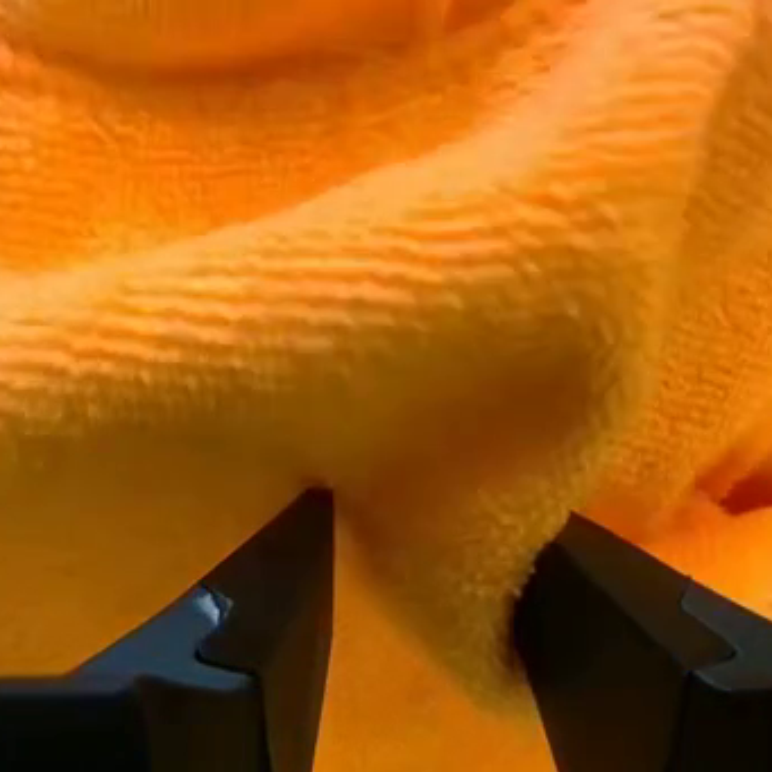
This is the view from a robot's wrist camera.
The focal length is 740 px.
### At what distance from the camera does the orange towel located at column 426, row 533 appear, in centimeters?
Depth: 9.1 cm.

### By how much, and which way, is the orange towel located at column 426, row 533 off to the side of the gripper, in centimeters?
It's 0.3 cm to the left.

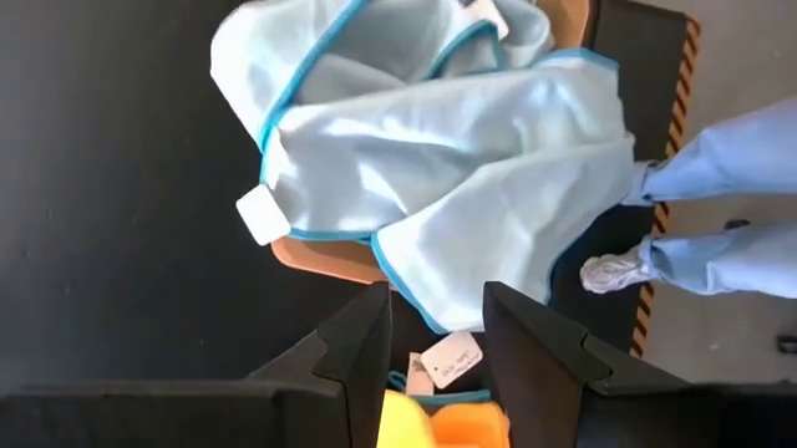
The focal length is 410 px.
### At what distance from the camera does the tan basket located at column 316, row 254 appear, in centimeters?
Depth: 29.5 cm.

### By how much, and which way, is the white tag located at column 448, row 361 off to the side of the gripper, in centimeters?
It's 3.0 cm to the right.

